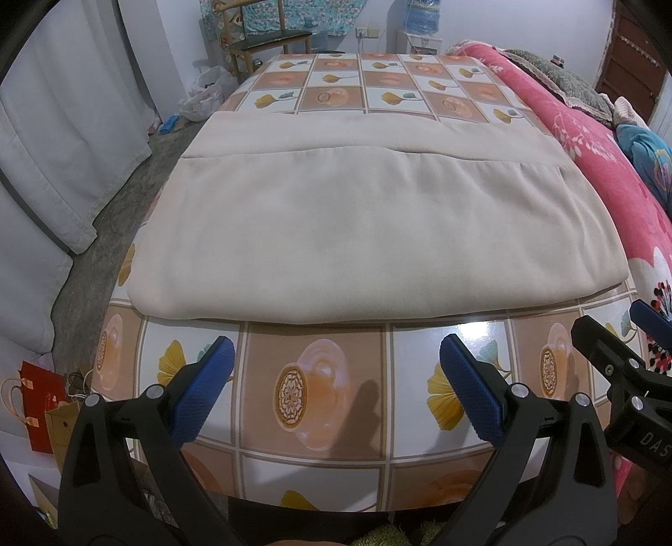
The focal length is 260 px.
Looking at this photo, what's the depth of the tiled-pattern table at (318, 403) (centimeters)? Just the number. 14.8
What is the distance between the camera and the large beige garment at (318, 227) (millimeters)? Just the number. 180
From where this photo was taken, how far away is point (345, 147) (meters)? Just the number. 0.205
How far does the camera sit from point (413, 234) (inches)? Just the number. 6.8
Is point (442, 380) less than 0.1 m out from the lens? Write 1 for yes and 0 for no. 0
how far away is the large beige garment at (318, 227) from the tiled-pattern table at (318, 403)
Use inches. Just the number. 4.7
